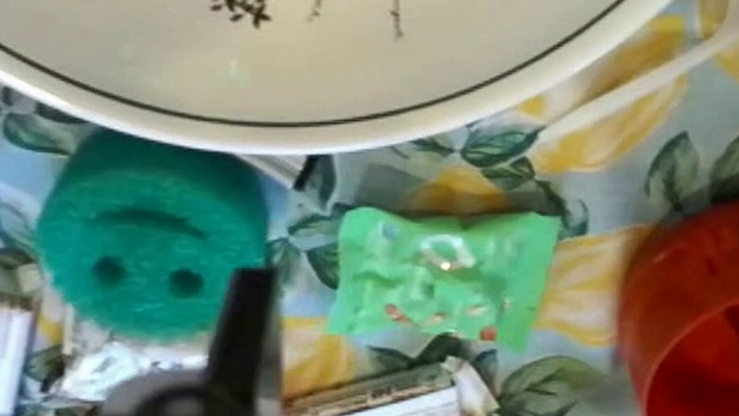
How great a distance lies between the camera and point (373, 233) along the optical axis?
1.479ft

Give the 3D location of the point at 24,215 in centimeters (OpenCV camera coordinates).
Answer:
(-15.8, 0.3, 47.4)

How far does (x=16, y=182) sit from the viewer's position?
18.24 inches

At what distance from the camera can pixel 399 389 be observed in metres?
0.524

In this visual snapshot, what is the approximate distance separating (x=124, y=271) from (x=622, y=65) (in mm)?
230

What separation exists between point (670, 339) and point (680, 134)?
8.7cm

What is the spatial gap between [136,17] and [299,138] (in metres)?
0.074

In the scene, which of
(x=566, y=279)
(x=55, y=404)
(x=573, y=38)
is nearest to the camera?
(x=573, y=38)

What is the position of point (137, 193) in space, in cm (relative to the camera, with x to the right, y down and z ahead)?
(-9.4, -0.6, 41.9)

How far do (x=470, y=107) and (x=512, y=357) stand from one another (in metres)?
0.205

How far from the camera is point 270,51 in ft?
1.234

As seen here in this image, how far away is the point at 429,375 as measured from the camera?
52.2 centimetres

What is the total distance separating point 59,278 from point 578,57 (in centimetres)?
24.5

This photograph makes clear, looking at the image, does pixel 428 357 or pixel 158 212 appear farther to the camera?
pixel 428 357

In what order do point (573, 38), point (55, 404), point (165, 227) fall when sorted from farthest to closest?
1. point (55, 404)
2. point (165, 227)
3. point (573, 38)

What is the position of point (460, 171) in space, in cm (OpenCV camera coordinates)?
(4.0, -1.6, 45.4)

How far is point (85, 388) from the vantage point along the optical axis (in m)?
0.515

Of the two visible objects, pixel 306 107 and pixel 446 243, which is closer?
pixel 306 107

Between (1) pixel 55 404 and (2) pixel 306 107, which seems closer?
(2) pixel 306 107

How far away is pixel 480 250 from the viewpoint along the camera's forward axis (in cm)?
46.1

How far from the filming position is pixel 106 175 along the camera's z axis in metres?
0.419

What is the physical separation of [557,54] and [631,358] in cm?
17.0

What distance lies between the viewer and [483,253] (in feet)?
1.519
